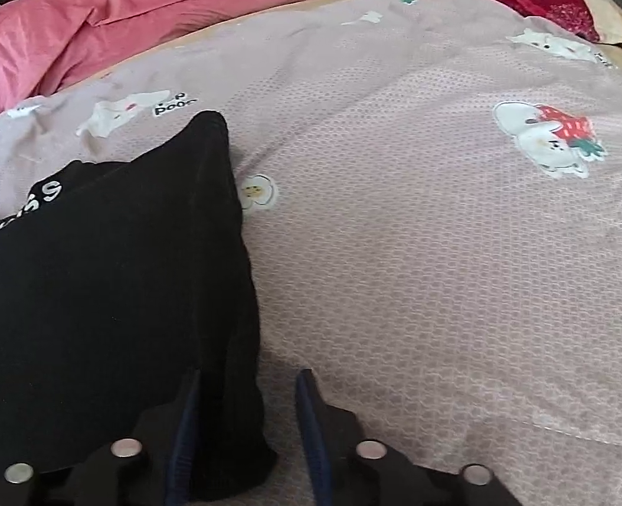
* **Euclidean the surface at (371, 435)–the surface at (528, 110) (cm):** 26.3
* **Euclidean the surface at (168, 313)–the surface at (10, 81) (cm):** 98.3
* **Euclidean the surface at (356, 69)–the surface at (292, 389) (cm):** 27.8
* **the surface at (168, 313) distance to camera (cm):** 14.1
